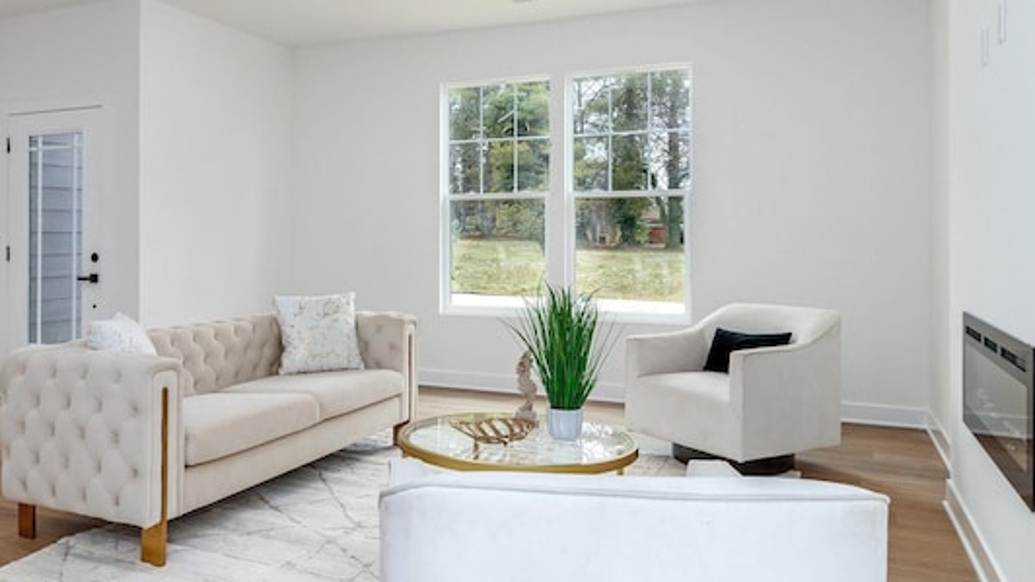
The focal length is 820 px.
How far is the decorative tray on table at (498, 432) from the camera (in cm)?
315.2
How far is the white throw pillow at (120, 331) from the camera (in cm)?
320.1
